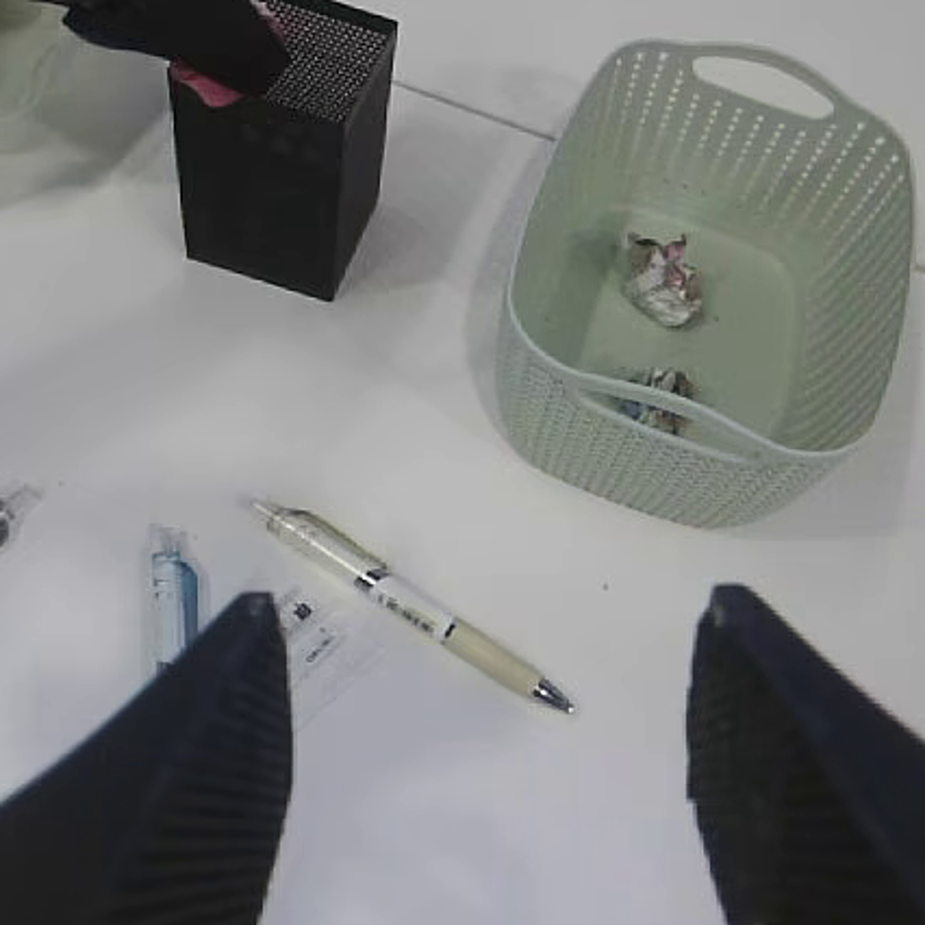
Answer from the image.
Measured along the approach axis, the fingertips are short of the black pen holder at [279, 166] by 34 cm.
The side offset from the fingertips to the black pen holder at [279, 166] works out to 8 cm left.
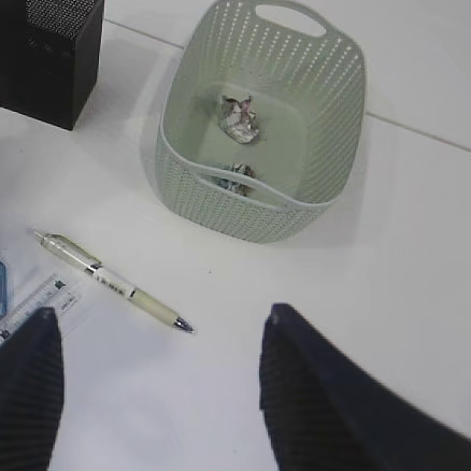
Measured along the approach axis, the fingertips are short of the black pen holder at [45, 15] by 40 cm.
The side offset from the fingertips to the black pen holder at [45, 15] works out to 9 cm left.
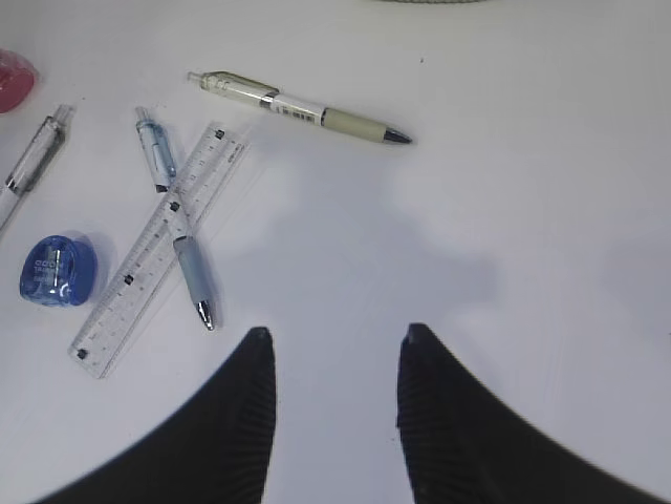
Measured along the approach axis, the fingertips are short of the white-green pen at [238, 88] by 23 cm.
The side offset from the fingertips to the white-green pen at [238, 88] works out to 5 cm left.
